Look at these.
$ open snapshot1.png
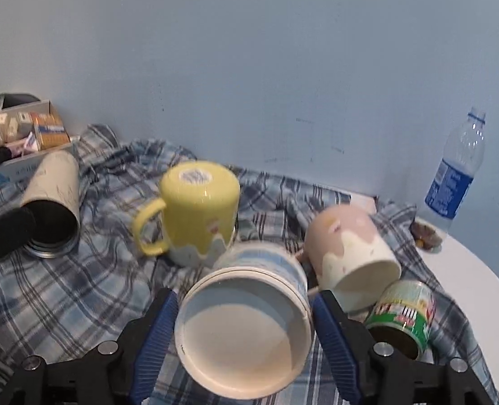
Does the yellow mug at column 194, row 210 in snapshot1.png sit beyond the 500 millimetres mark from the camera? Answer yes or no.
No
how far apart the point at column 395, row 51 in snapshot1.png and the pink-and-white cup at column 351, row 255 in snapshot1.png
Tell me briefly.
It comes to 358 millimetres.
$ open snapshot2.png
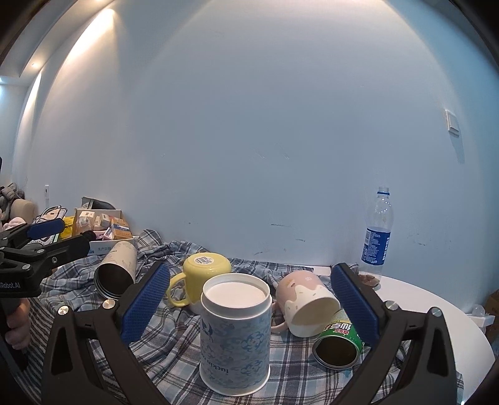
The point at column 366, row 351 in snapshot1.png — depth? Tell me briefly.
I'd estimate 71 millimetres.
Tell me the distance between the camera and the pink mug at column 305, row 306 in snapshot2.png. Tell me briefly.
Somewhere near 222 millimetres.
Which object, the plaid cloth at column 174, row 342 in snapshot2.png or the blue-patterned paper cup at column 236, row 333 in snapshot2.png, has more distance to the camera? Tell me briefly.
the plaid cloth
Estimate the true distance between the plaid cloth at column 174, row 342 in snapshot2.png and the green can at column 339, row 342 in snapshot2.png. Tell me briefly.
215 millimetres or so.
